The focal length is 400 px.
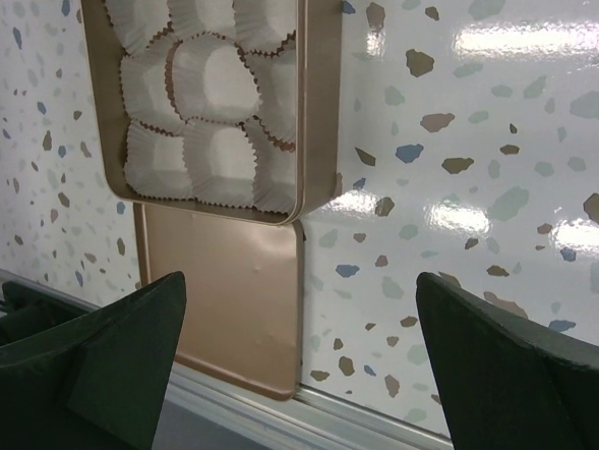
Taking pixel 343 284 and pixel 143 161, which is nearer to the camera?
pixel 343 284

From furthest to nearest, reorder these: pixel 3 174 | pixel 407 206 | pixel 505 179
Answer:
pixel 3 174
pixel 407 206
pixel 505 179

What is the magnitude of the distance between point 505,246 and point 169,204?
0.250 m

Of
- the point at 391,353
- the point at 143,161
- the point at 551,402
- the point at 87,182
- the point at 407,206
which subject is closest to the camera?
the point at 551,402

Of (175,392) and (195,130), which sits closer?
(195,130)

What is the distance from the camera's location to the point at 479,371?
95 mm

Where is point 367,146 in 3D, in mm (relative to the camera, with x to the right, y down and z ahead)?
(48, -56, 284)

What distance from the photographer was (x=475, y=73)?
241 millimetres

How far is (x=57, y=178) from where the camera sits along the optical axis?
46.2 cm

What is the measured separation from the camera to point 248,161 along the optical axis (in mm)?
329

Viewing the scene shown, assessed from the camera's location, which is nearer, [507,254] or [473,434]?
[473,434]

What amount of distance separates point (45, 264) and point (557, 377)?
59.4 centimetres

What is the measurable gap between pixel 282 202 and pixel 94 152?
0.241 meters

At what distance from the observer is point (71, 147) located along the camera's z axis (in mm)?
435

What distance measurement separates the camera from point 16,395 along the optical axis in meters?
0.061

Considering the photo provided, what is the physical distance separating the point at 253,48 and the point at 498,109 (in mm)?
166

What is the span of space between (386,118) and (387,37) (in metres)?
0.051

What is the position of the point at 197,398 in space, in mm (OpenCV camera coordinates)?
(-113, 193, 441)

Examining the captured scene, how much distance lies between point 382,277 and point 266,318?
0.394ft

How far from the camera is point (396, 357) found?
31.7 cm

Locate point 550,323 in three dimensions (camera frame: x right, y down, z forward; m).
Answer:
(0.165, 0.064, 0.256)

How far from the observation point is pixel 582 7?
210 millimetres

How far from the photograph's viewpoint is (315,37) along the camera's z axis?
24.1 centimetres
